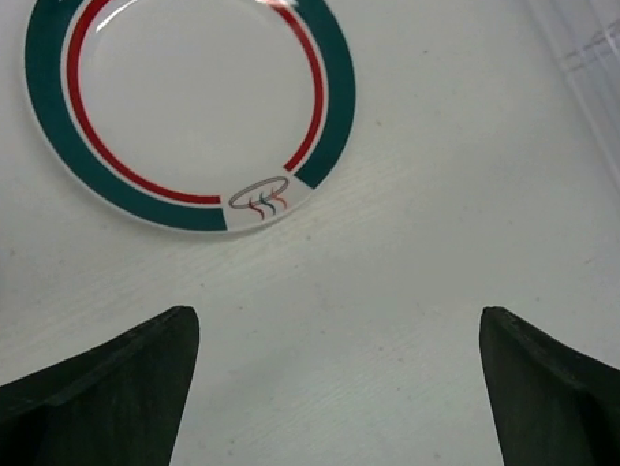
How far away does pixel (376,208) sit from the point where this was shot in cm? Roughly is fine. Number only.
37

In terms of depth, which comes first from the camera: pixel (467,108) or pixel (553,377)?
pixel (553,377)

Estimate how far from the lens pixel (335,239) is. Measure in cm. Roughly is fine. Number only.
36

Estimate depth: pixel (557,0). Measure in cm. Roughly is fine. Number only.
44

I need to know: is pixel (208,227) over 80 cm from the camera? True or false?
False.

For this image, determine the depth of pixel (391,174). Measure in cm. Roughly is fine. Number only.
38

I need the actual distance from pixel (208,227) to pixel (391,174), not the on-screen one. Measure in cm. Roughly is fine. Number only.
14

